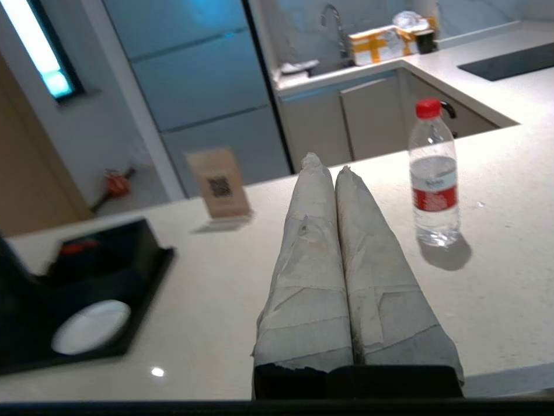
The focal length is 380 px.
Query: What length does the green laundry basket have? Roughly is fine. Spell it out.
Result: green laundry basket not visible
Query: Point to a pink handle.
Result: not in frame
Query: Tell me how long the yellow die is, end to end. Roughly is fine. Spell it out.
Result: not in the image
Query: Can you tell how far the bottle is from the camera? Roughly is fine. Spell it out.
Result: twenty inches
